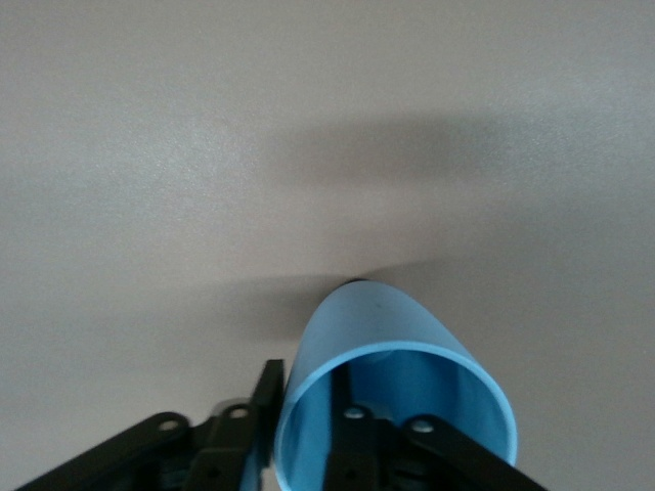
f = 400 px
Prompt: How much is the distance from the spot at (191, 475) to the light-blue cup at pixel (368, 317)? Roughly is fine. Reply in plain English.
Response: That's roughly 8 cm.

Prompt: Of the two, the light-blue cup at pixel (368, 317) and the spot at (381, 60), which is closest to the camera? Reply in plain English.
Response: Should be the light-blue cup at pixel (368, 317).

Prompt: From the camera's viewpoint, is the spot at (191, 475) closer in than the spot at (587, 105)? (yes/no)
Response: yes

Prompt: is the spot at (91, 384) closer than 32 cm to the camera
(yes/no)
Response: yes

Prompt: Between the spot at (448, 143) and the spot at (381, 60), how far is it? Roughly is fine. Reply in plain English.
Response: Somewhere around 5 cm.

